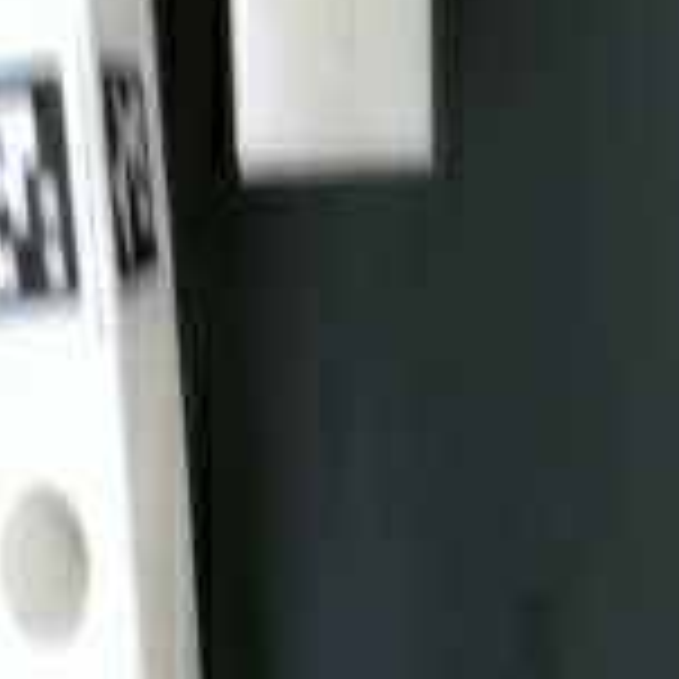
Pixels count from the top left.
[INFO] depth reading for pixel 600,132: 5.5 inches
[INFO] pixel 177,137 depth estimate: 5.8 inches
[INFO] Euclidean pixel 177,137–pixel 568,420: 3.4 inches
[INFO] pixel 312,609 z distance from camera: 6.1 inches
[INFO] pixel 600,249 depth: 5.6 inches
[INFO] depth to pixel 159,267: 5.5 inches
